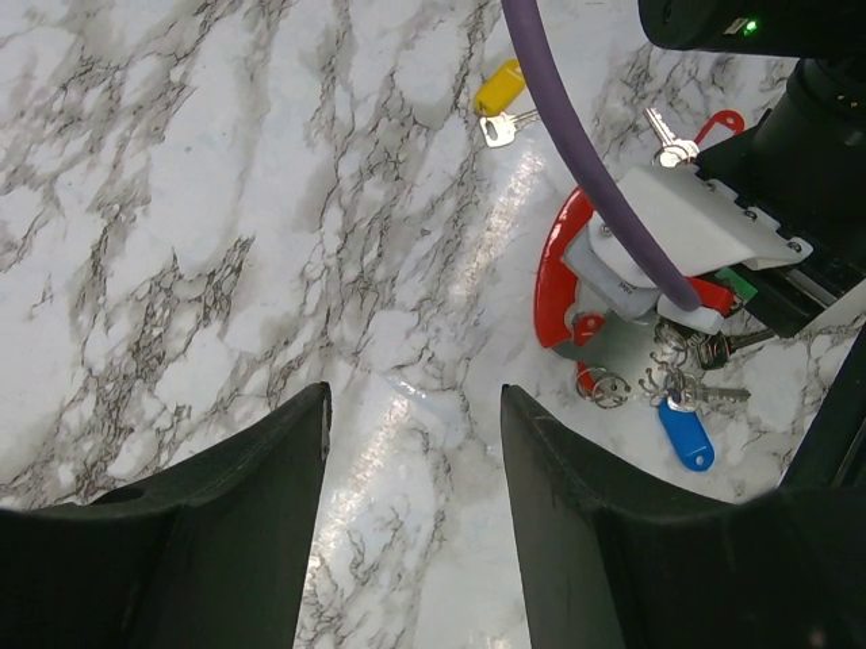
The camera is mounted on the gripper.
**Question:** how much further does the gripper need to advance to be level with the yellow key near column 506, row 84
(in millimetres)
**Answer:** I'd say 279 millimetres.

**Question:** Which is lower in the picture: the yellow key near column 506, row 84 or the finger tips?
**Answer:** In the picture, the finger tips appear lower than the yellow key near column 506, row 84.

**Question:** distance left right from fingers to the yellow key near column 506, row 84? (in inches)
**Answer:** Should be 2.1 inches to the right.

